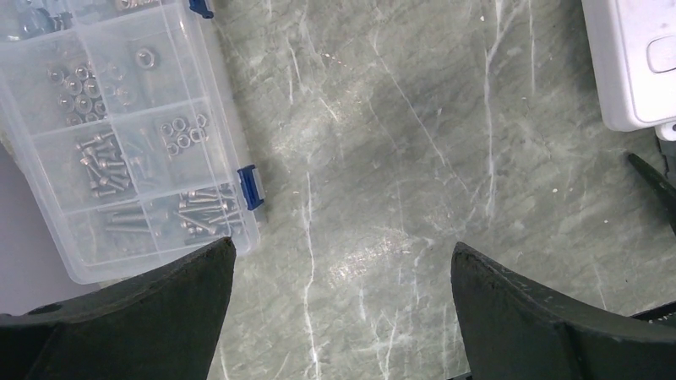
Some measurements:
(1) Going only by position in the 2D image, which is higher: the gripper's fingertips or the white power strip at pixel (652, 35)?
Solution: the white power strip at pixel (652, 35)
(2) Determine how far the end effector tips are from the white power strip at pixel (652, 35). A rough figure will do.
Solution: 7in
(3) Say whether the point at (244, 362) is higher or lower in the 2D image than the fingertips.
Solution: lower
